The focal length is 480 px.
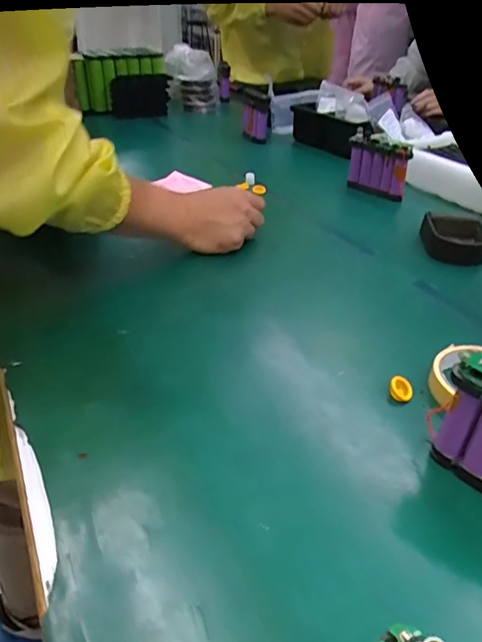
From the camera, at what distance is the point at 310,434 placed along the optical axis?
1.220ft

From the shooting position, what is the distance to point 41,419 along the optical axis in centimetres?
39.8

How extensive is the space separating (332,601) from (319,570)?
0.018 m

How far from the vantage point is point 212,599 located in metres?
0.273

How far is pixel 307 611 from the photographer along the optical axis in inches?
10.57

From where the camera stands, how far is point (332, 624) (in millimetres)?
263

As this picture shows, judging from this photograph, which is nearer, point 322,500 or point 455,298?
point 322,500

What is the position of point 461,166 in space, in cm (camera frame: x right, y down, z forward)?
(42.8, -30.0, 92.1)

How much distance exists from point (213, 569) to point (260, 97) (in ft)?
3.309

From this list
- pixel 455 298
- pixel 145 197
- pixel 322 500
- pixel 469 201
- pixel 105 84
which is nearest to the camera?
pixel 322 500

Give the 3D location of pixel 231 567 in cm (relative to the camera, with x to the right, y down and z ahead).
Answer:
(-0.6, 14.9, 28.8)

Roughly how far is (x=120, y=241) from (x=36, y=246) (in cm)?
10.6

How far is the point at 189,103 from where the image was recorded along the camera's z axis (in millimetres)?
1298

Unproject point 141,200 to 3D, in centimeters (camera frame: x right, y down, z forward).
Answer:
(-10.5, -12.7, 50.2)

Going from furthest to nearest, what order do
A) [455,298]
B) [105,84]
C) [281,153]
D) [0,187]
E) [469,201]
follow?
[105,84], [281,153], [469,201], [455,298], [0,187]

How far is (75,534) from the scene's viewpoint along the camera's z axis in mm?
294

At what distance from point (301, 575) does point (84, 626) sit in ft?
0.408

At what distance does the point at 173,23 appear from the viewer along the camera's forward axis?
5.063ft

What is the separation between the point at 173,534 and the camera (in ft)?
0.988

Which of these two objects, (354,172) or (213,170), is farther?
(213,170)

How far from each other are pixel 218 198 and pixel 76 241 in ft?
0.582

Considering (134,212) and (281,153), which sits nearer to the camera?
(134,212)

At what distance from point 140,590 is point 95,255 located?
391 mm
